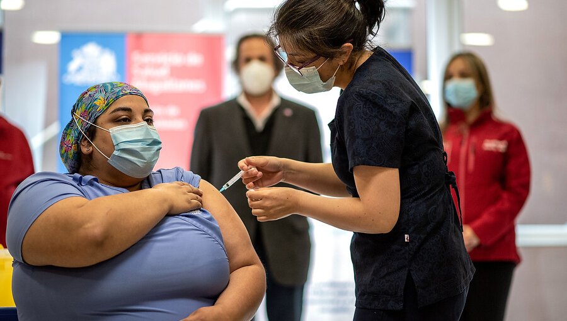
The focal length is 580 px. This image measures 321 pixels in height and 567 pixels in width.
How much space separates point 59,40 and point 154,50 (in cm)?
63

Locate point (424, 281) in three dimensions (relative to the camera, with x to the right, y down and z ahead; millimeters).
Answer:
(348, 298, 1442)

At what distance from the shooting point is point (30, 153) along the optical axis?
3.08 m

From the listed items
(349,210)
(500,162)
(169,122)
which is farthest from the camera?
(169,122)

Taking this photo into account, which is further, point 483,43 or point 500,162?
point 483,43

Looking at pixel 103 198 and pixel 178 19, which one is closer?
pixel 103 198

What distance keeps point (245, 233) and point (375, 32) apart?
69 centimetres

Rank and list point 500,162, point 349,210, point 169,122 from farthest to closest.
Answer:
1. point 169,122
2. point 500,162
3. point 349,210

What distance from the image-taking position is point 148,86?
3.95 m

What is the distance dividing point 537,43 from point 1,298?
378 cm

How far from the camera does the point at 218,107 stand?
3229mm

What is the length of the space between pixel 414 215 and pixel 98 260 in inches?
30.8

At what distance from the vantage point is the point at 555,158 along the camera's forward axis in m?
4.09

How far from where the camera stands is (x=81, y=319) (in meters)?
1.43

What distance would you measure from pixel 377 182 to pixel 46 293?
0.85 metres

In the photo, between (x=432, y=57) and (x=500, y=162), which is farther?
(x=432, y=57)

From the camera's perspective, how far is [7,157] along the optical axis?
9.75 ft

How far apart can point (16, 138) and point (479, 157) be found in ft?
7.81

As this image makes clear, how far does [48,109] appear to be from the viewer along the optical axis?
4.20m

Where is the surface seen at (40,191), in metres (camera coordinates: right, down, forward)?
(-0.60, 0.08, 1.45)

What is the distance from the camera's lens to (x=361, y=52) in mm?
1589

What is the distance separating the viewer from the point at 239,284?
5.26ft

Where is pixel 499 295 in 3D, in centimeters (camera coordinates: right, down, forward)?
(101, 63, 271)
